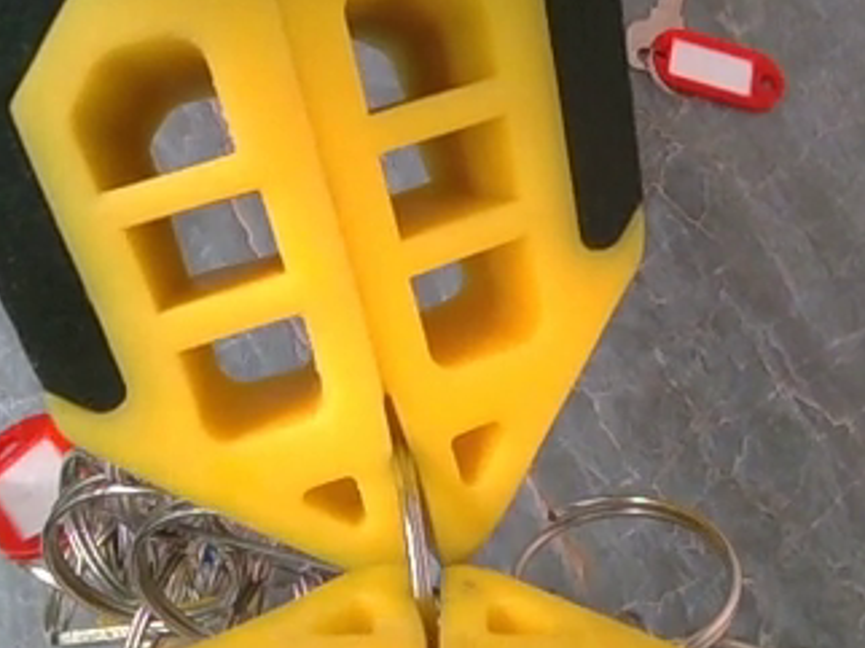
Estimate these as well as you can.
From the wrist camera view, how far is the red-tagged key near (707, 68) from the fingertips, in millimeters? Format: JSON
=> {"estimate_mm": 296}
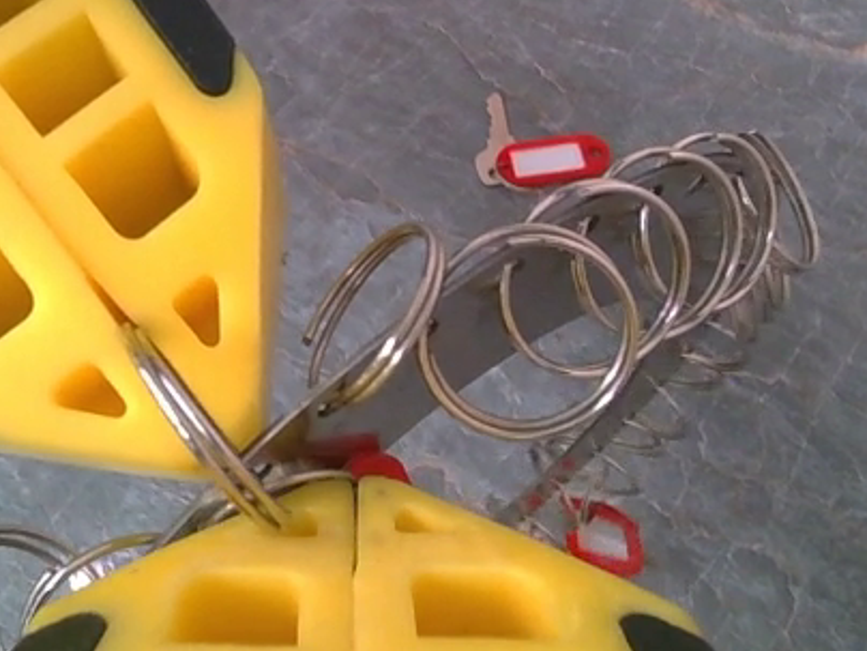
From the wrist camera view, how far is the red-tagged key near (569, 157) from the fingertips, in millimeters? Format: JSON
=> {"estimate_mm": 289}
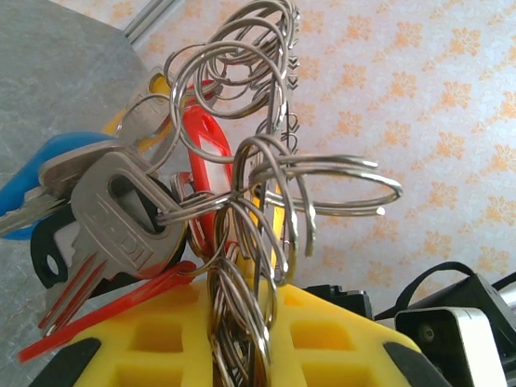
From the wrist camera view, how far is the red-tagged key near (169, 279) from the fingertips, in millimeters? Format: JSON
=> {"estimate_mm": 20}
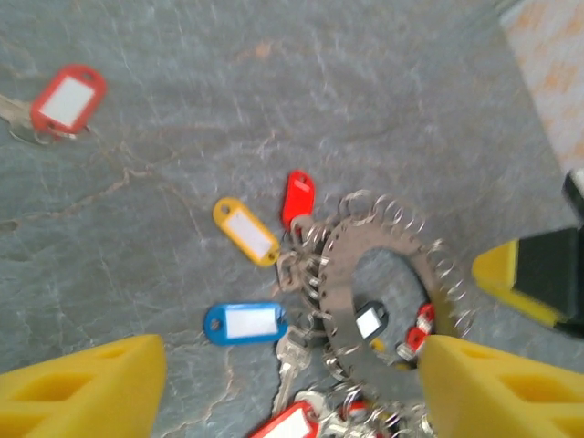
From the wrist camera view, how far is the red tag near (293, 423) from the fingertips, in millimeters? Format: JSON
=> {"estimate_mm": 119}
